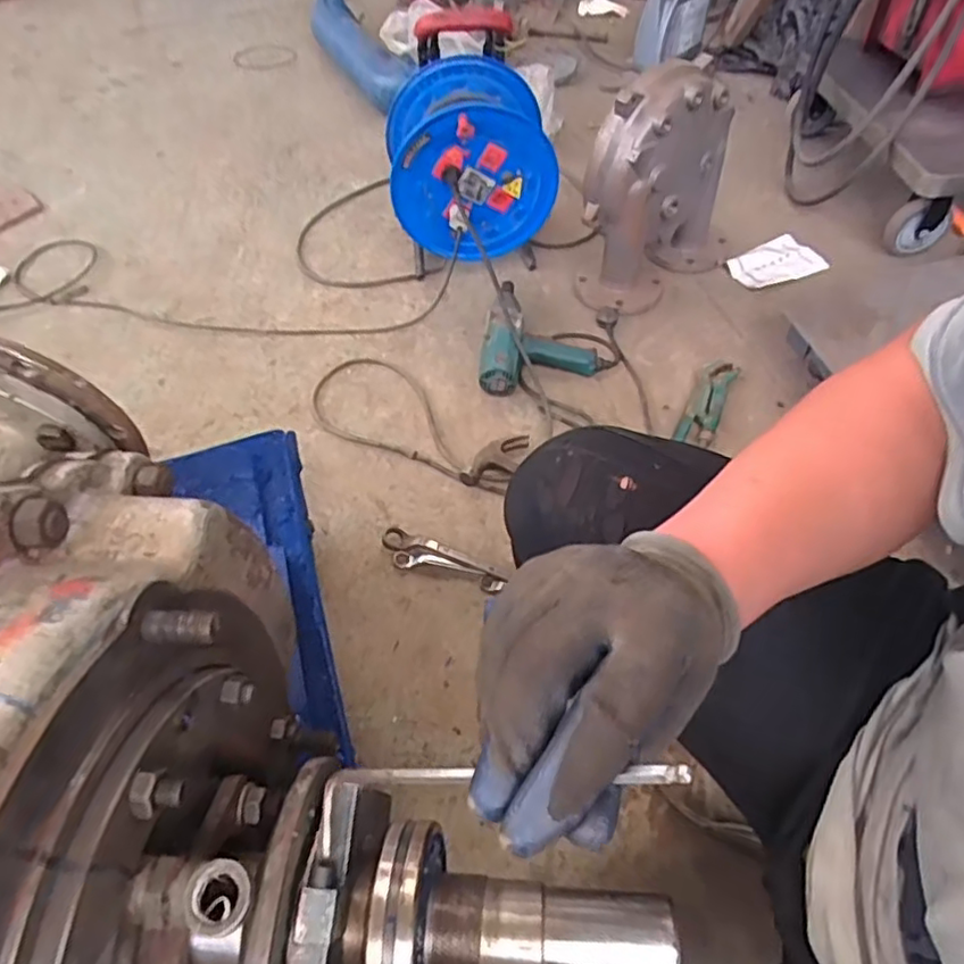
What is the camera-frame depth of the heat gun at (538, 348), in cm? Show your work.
Edges: (478, 363), (605, 363)
Actual span parallel to the image plane ≈ 22.9 cm
Apparent span = 605 - 478 = 127 px
Focal length ≈ 690 px
Distance from the camera = focal length * actual span / apparent span = 690 * 22.9 / 127 = 124.4 cm
